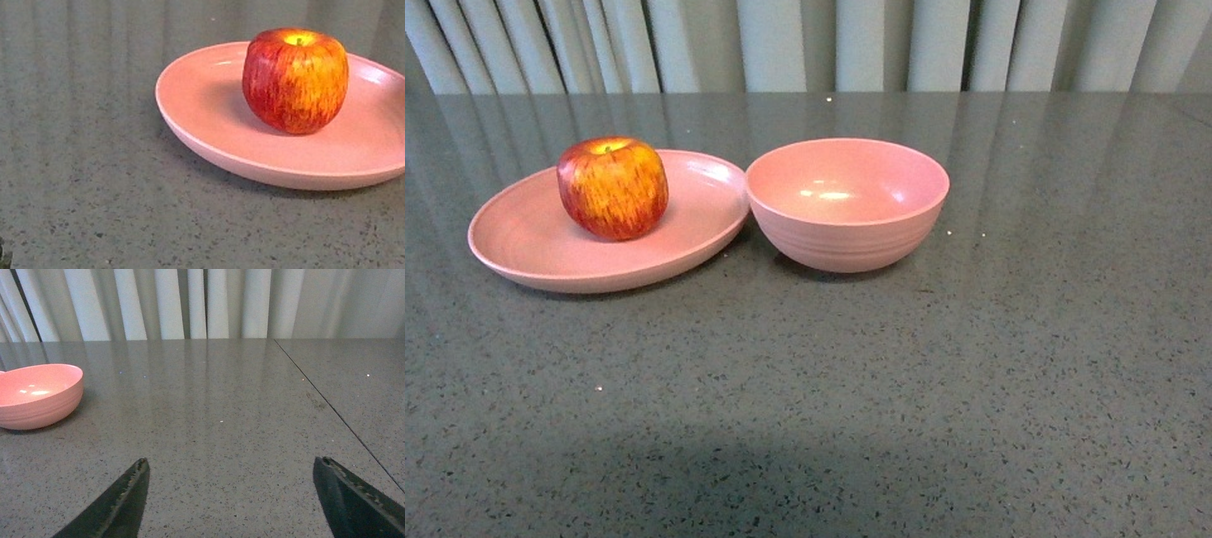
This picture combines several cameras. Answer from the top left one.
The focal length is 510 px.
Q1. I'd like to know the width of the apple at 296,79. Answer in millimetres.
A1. 68 millimetres

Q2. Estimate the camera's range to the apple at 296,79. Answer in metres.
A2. 0.317 metres

